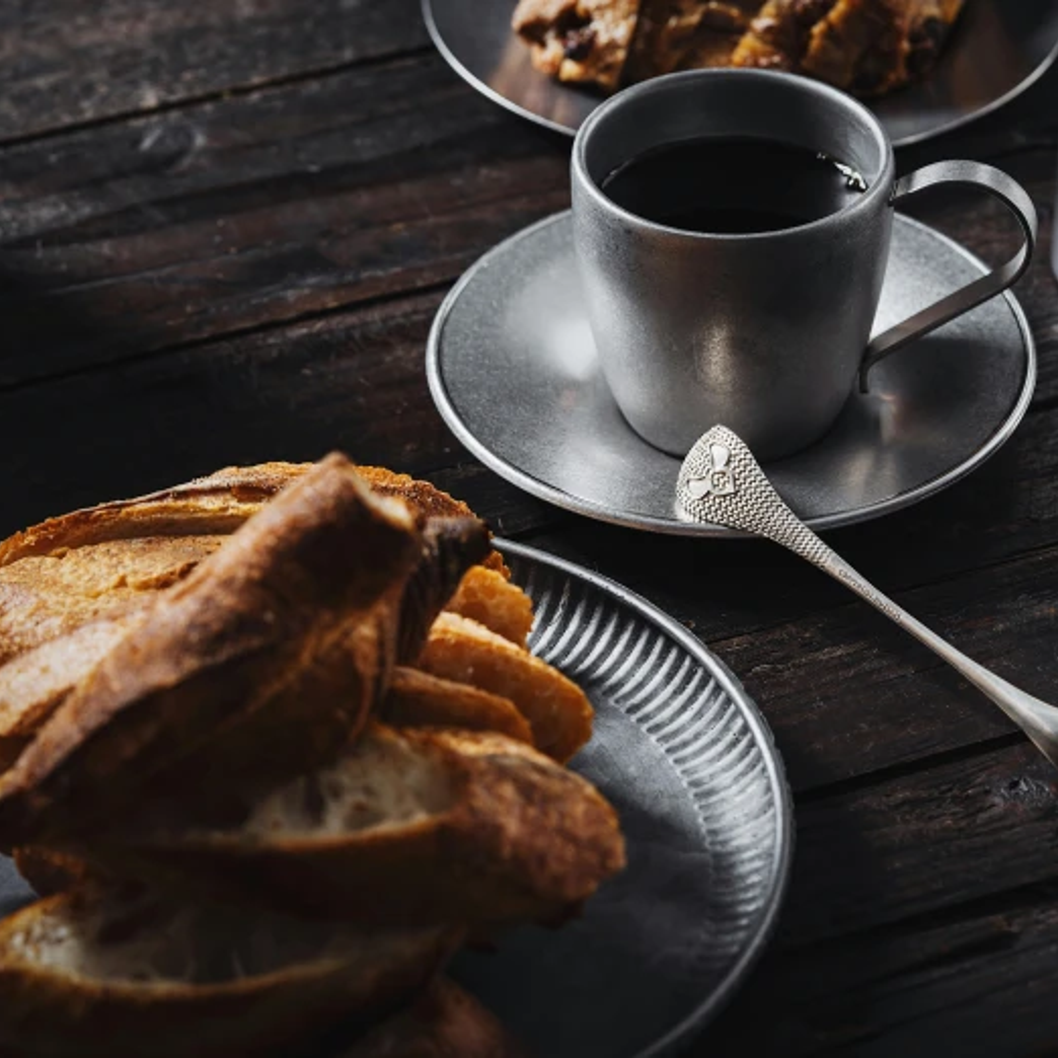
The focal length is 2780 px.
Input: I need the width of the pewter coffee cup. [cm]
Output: 9.3 centimetres
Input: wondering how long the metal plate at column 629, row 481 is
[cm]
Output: 14.7 centimetres
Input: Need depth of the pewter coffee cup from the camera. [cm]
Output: 64.5 centimetres
